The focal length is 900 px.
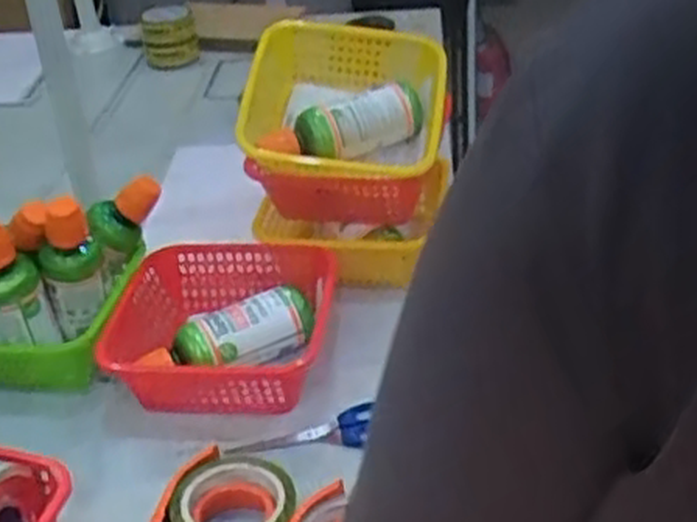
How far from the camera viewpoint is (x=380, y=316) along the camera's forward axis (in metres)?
1.021

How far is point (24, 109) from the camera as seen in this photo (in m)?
1.743

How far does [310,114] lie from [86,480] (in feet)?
1.608

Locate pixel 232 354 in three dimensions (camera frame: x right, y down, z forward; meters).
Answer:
(-0.121, 0.098, 0.941)

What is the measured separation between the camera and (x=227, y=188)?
128.3cm

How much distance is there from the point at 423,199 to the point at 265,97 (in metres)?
0.237

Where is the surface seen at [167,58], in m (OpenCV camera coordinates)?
(-0.387, -0.434, 1.927)

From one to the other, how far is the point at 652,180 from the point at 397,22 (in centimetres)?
178.6

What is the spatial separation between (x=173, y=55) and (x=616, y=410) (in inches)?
71.77

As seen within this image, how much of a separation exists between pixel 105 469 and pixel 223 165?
56.7cm

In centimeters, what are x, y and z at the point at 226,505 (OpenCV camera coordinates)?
(-10.7, 21.5, 79.1)

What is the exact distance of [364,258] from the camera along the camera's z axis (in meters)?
1.049

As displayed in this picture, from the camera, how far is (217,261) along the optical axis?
104.8 centimetres

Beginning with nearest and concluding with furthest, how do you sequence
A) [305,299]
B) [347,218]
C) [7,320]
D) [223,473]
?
1. [223,473]
2. [7,320]
3. [305,299]
4. [347,218]

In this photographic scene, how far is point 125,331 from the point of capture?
975 mm

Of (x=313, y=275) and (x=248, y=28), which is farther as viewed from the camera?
(x=248, y=28)

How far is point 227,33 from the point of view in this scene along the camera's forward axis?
2043 millimetres

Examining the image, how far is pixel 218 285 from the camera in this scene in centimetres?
105.9

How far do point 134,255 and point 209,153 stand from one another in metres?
0.324

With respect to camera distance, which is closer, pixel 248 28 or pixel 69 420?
pixel 69 420

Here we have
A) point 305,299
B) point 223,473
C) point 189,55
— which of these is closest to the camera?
point 223,473

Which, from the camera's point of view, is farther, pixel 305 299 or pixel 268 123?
pixel 268 123

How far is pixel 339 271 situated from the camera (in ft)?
3.405
